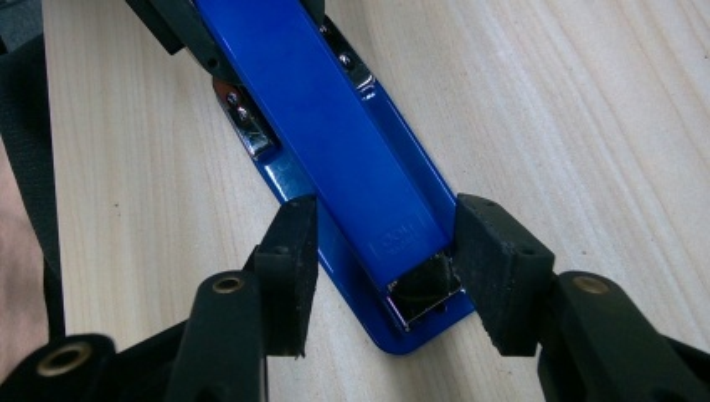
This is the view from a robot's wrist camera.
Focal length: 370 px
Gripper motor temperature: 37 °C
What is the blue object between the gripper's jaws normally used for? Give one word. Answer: Stapling
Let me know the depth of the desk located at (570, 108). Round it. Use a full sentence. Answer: The camera sees the desk located at (570, 108) at a depth of 13 centimetres.
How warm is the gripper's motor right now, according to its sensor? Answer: The gripper motor is at 37 °C.
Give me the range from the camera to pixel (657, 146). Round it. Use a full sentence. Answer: The distance between the lens and pixel (657, 146) is 13 centimetres.
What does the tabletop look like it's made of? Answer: Pale wood or wood-effect laminate
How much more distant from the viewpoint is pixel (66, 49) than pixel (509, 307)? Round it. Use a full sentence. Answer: The depth gap between pixel (509, 307) and the farther pixel (66, 49) is 11 centimetres.
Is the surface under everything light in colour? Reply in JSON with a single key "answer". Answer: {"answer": "yes"}
